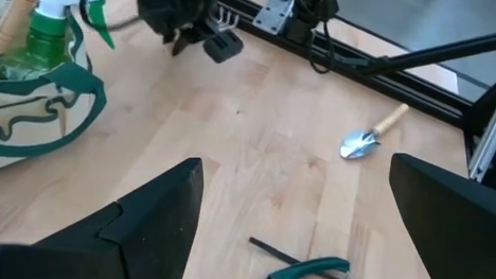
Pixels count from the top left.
Input: Along the gripper's forward direction, how far do the fingertips have left to the green spray bottle seen at (49, 32)?
1. 140cm 2. 22cm 3. 76cm 4. 41cm
Output: 2
Input: How far does the TCP still need to travel forward to reach the level of the wooden handle seen at (17, 2)?
1. 9cm 2. 20cm 3. 2cm 4. 4cm
Output: 2
Input: Which way, and how far, should the hand shift sideways to be centered on the green spray bottle seen at (49, 32)?
1. 21cm right 2. 21cm left
Output: 2
Input: What's the planar correction from the current tool axis to the wooden handle seen at (17, 2)?
1. 22cm right / 4cm down 2. 22cm right / 4cm up 3. 22cm left / 4cm down 4. 22cm left / 4cm up
Output: 4
